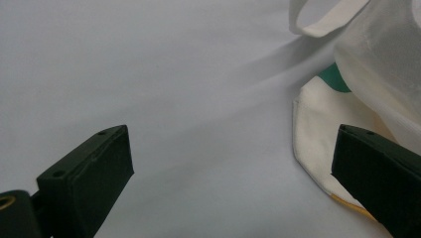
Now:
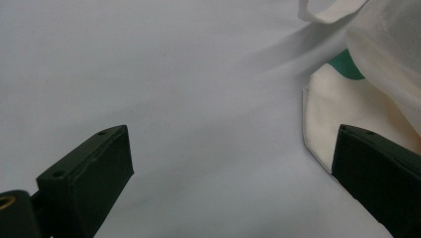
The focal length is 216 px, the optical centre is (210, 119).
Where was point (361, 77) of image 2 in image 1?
[349, 91]
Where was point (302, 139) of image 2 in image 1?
[292, 150]
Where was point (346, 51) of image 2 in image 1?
[334, 64]
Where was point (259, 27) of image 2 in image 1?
[251, 39]
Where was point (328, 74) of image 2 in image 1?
[317, 87]
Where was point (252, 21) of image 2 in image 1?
[245, 33]
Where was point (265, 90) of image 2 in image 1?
[256, 102]
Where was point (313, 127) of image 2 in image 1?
[302, 139]
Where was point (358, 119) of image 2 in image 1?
hidden
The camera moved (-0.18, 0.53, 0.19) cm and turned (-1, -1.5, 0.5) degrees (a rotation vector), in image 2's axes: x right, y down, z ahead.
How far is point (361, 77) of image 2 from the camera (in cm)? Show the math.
In image 1: (349, 91)
Lens distortion: small
With the camera's turn undone = (349, 91) rotated by (1, 1.5, -0.5) degrees = (357, 85)
Shift in y = 85 - 77 = 8 px, too small to triangulate
Estimated depth ≈ 15.9 cm
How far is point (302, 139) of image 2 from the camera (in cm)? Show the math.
In image 1: (292, 150)
Lens distortion: small
With the camera's turn undone = (292, 150) rotated by (1, 1.5, -0.5) degrees = (299, 146)
Shift in y = 146 - 139 = 7 px, too small to triangulate
Estimated depth ≈ 14.9 cm
